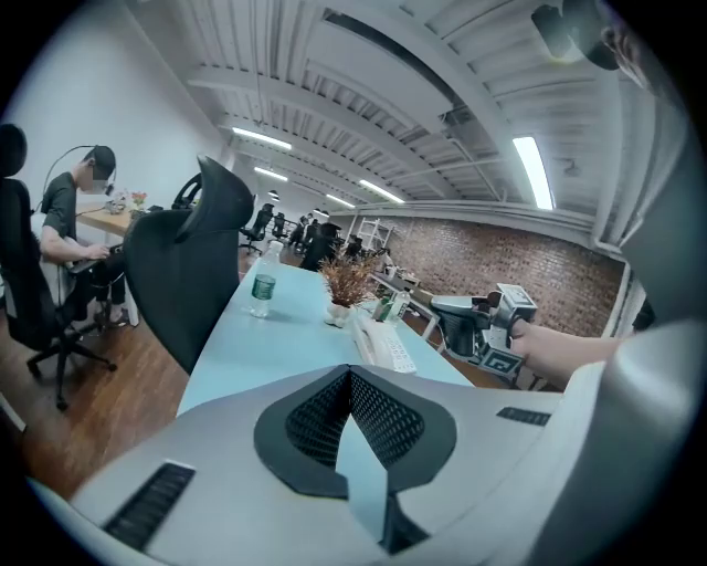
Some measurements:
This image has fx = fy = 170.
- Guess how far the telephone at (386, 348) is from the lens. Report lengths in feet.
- 1.6 ft
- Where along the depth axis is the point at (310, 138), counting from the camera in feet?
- 9.9 ft
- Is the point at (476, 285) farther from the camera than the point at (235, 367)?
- yes
